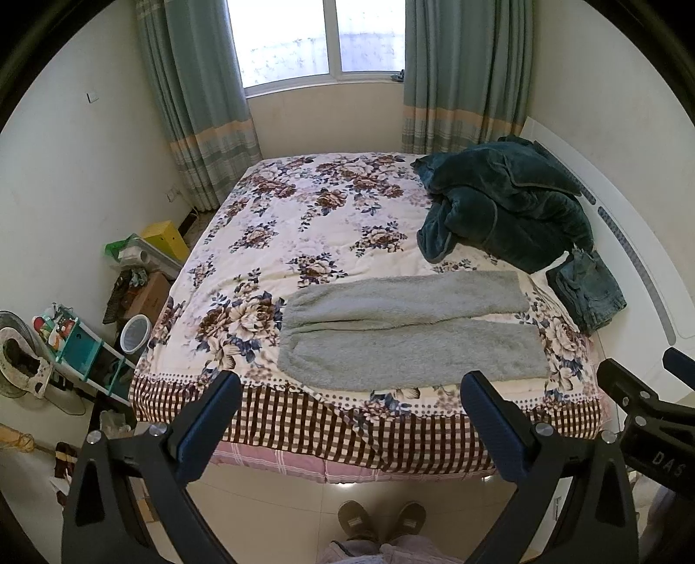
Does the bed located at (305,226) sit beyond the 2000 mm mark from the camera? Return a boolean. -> false
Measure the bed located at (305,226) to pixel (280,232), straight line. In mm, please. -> 113 mm
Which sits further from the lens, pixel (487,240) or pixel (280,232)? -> pixel (280,232)
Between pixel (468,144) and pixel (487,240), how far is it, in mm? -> 1102 mm
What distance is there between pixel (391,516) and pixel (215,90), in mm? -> 2613 mm
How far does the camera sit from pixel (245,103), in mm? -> 1407 mm
